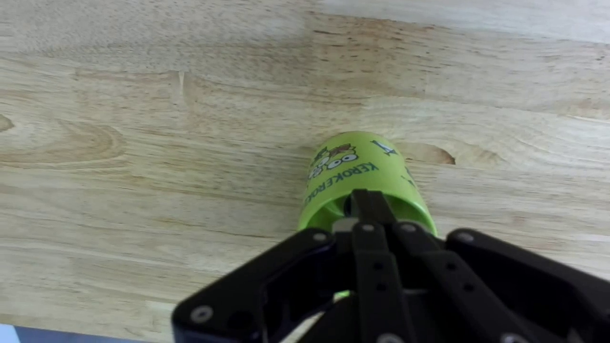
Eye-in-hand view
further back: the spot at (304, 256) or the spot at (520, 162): The spot at (520, 162).
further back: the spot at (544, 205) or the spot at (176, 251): The spot at (176, 251).
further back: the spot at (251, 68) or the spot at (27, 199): The spot at (27, 199).
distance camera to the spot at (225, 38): 0.253 meters.
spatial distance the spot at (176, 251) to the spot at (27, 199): 0.144 meters.
